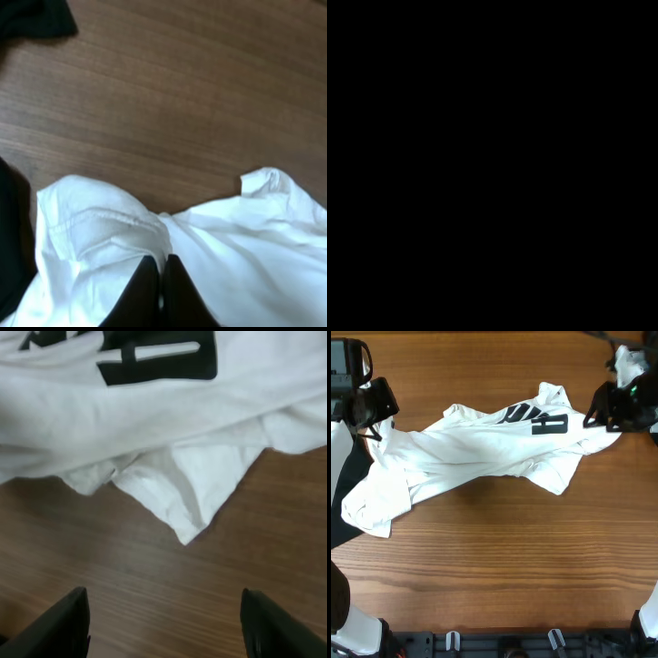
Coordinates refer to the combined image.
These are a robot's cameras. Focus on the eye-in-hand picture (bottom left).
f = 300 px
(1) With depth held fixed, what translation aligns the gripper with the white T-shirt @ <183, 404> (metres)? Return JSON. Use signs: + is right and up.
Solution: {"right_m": 0.009, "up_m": 0.037}
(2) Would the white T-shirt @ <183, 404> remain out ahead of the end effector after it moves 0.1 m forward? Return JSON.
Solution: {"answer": true}
